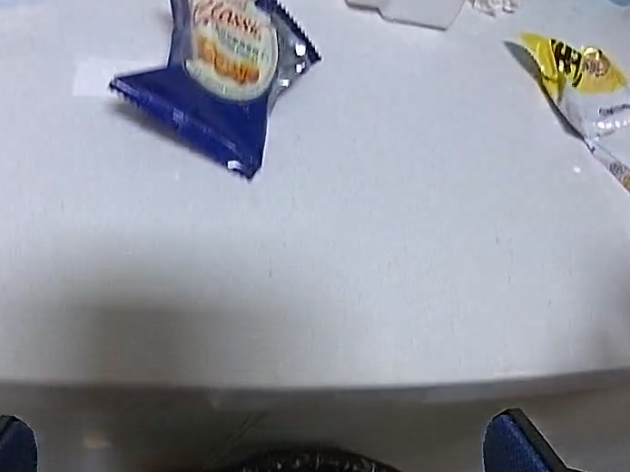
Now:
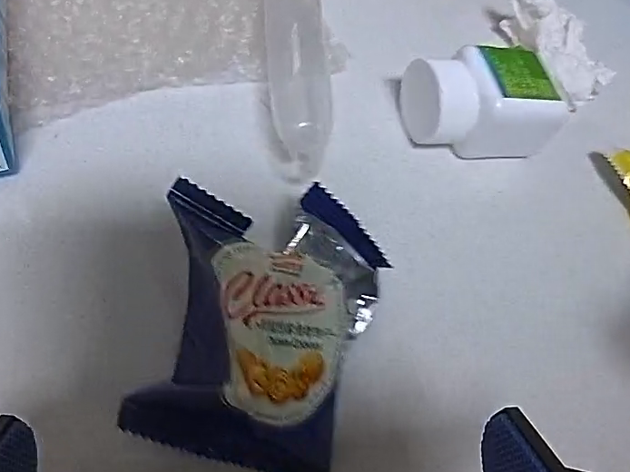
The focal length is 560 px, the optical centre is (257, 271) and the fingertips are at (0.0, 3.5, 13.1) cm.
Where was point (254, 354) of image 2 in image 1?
[207, 38]
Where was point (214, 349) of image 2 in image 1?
[182, 43]
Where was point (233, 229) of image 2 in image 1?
out of view
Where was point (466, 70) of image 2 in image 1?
out of view
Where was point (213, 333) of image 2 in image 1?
[183, 35]
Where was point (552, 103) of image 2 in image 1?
out of view
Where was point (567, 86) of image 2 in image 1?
out of view
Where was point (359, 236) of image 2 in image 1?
[298, 32]
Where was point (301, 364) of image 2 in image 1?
[242, 64]
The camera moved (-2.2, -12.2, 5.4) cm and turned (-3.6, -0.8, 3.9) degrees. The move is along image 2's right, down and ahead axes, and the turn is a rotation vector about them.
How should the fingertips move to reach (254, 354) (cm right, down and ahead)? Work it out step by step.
Same point in image 1: (207, 38)
Lens distortion: large, but it has little effect on this depth
With the camera's turn undone = (207, 38) rotated by (3.6, 0.8, -3.9) degrees = (196, 0)
Shift in y = 0 − 354 = -354 px
Pixels from centre = 0 − 271 = -271 px
Depth = (focal length × move down − pixels from centre × move ahead) / shift = (560 × (-12.2) − (-271) × 5.4) / (-354) = (-6832 − (-1463.4)) / (-354) = -5368.6 / (-354) = 15.2 cm
Right of the camera = (x − centre x) × depth / focal length = (254 − 257) × 15.2 / 560 = -0.1 cm
Down from the camera = (y − centre y) × depth / focal length = (354 − 271) × 15.2 / 560 = 2.3 cm
From the fingertips = (right, down, depth) − fingertips = (-0.1, 2.3, 15.2) − (0.0, 3.5, 13.1) = (-0.1, -1.2, 2.1) cm
Between the fingers? no
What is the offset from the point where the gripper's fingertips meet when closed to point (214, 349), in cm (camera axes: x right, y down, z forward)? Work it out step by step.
Same point in image 1: (182, 43)
Lens distortion: large, but it has little effect on this depth
With the camera's turn undone = (182, 43) rotated by (3.6, 0.8, -3.9) degrees = (171, 7)
Shift in y = 7 − 349 = -342 px
Pixels from centre = 7 − 271 = -264 px
Depth = (focal length × move down − pixels from centre × move ahead) / shift = (560 × (-12.2) − (-264) × 5.4) / (-342) = (-6832 − (-1425.6)) / (-342) = -5406.4 / (-342) = 15.8 cm
Right of the camera = (x − centre x) × depth / focal length = (214 − 257) × 15.8 / 560 = -1.2 cm
Down from the camera = (y − centre y) × depth / focal length = (349 − 271) × 15.8 / 560 = 2.2 cm
From the fingertips = (right, down, depth) − fingertips = (-1.2, 2.2, 15.8) − (0.0, 3.5, 13.1) = (-1.2, -1.3, 2.7) cm
Between the fingers? no
